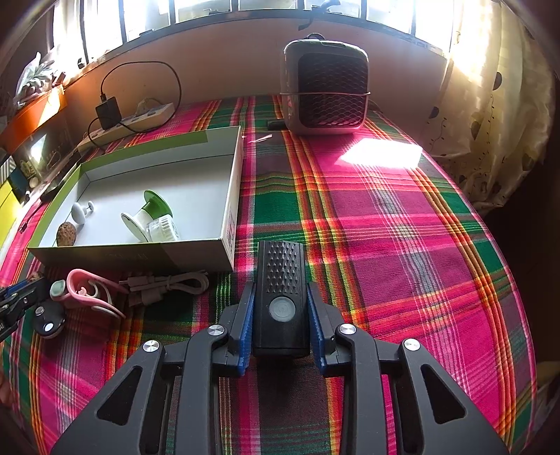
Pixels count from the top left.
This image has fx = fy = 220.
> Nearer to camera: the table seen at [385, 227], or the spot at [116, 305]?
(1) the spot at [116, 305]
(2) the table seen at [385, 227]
1
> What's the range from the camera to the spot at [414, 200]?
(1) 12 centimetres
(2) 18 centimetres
2
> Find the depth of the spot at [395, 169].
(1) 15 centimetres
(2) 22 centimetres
2
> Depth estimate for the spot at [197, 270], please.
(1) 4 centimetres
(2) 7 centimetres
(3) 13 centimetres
3
